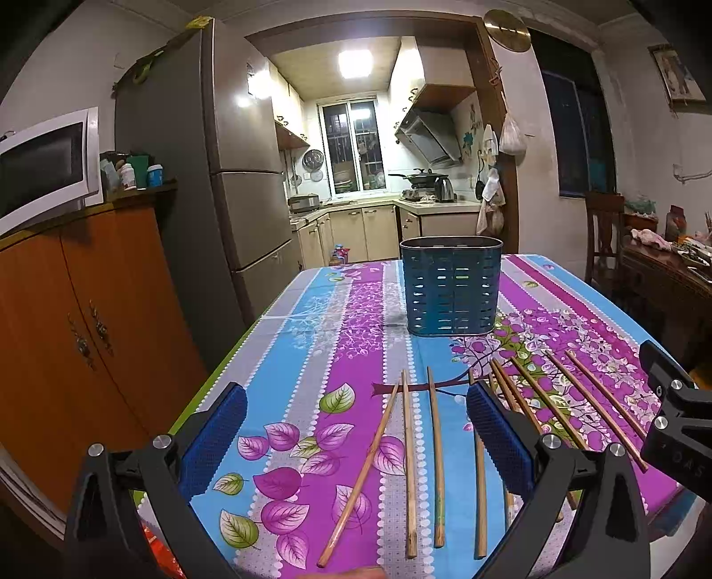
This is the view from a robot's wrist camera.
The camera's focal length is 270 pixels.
the spot at x=164, y=137 z distance from camera - 692 millimeters
farther from viewpoint the fridge at x=240, y=178 vs the blue perforated utensil holder at x=451, y=287 - the fridge
the fridge at x=240, y=178–the blue perforated utensil holder at x=451, y=287 distance - 851 millimeters
camera range to the flowered tablecloth at x=311, y=338 - 462 millimeters
